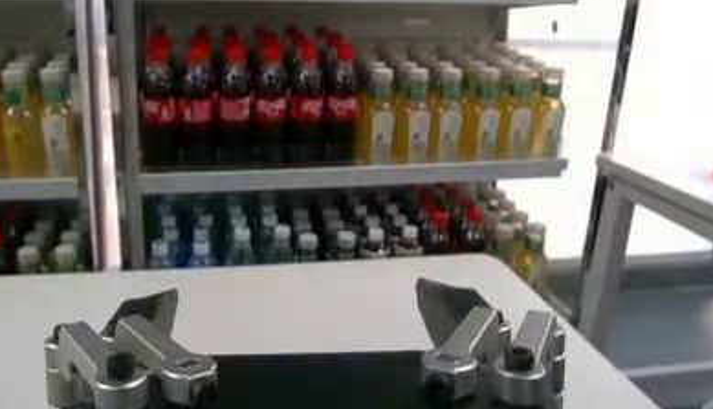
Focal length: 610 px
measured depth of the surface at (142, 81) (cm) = 109.8
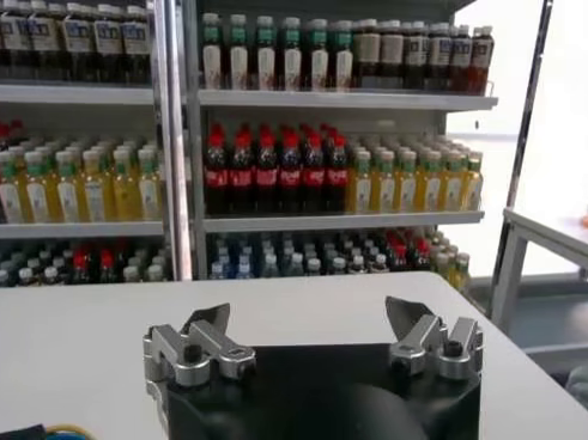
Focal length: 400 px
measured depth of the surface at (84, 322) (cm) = 51.9
